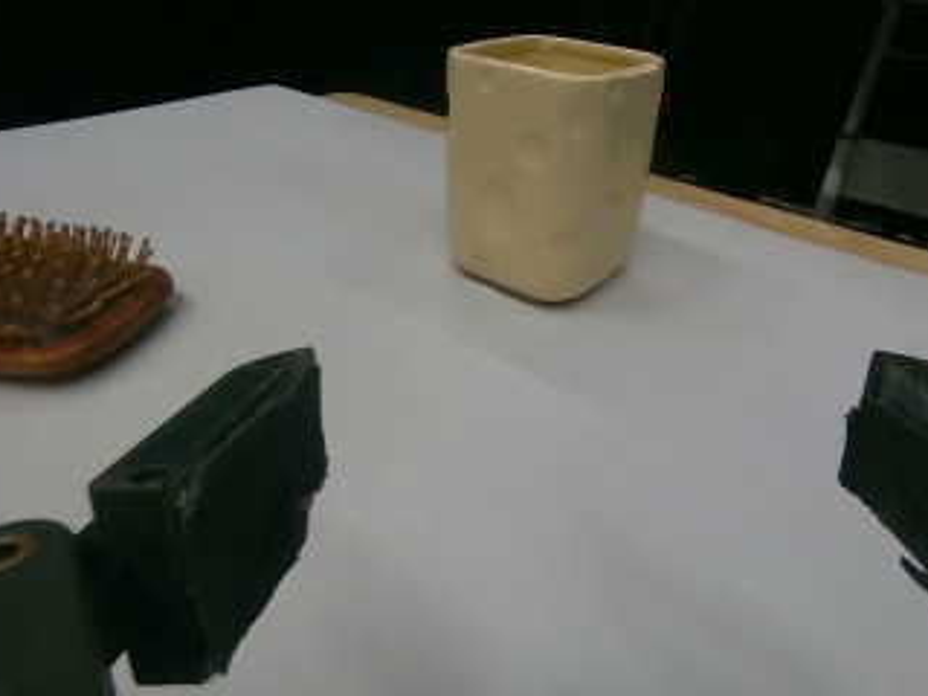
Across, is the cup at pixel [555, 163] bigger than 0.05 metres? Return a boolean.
true
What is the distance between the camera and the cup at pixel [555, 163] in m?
about 0.270 metres
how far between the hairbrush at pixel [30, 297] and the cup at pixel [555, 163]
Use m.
about 0.218 metres
